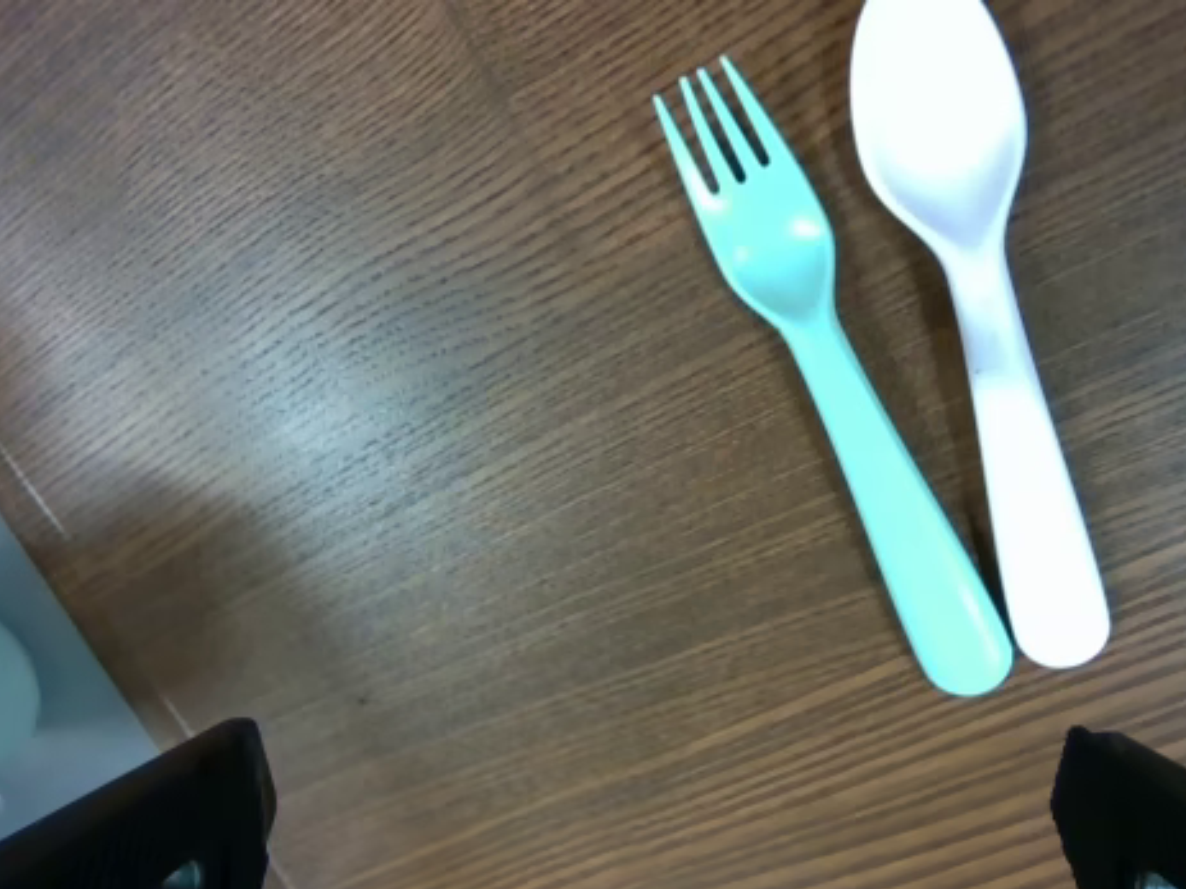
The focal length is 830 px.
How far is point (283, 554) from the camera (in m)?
0.234
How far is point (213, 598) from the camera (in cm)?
24.3
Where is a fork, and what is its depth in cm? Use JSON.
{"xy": [762, 219], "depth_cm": 18.0}
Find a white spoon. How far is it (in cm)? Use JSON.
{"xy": [938, 116], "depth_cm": 16.6}
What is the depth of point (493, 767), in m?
0.245
